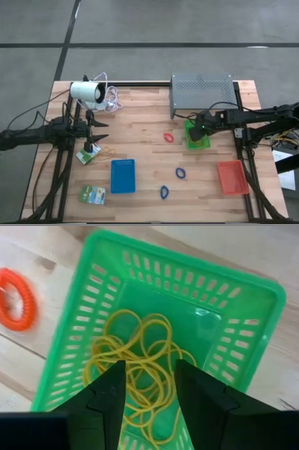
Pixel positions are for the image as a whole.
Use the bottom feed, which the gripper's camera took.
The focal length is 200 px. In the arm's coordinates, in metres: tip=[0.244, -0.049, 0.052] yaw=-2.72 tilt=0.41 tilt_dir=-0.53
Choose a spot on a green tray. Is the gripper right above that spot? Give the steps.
Green tray: pixel (187, 266)
Where the gripper would land: (165, 357)
Offset right in the image ≈ 0.017 m
Offset up in the image ≈ 0.057 m
Image right, in the arm's axes = (cos(yaw), sin(yaw)) = (cos(-2.72), sin(-2.72)) = (-0.912, -0.409)
Image up, in the arm's axes = (-sin(yaw), cos(yaw)) = (0.409, -0.912)
Move = offset right × image right + offset up × image up = 0.017 × (-0.912, -0.409) + 0.057 × (0.409, -0.912) = (0.008, -0.059) m
Target = tip + move = (0.244, -0.049) + (0.008, -0.059) = (0.252, -0.108) m
Distance to move = √(0.008² + (-0.059)²) = 0.060 m
Lined up (within 0.02 m)? 0.060 ≥ 0.02, so no
